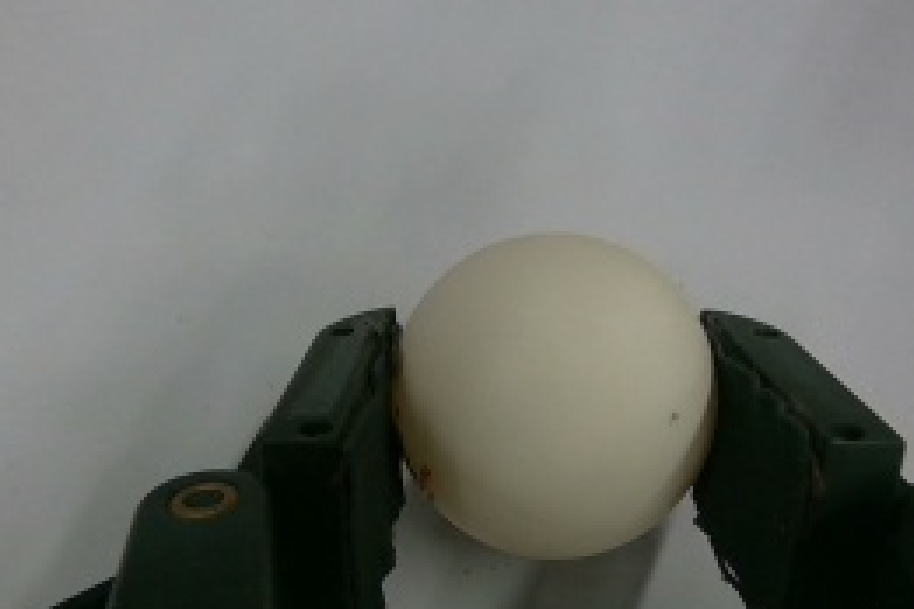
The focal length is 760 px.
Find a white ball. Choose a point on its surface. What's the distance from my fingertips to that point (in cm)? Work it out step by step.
Where the fingertips would meet: at (540, 397), depth ≈ 11.4 cm
White ball: at (555, 365), depth ≈ 7.0 cm
Ahead = object depth - fingertip depth = 7.0 - 11.4 = -4.4 cm
Right of the fingertips ≈ -0.2 cm
Down from the fingertips ≈ -0.6 cm
Straight-line distance = sqrt(ahead^2 + right^2 + down^2) = sqrt((-4.4)^2 + (-0.2)^2 + (-0.6)^2) = 4.4 cm
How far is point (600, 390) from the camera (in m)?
0.070
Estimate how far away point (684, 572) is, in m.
0.114
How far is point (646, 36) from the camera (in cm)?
15.4
